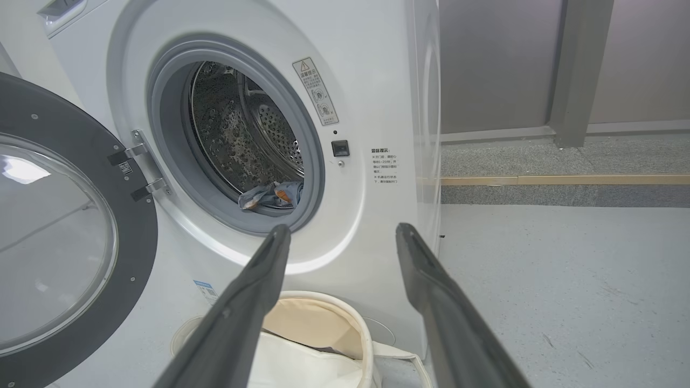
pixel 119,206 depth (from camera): 457 millimeters
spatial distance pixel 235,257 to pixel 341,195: 309 millimeters
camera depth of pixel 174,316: 811 millimeters
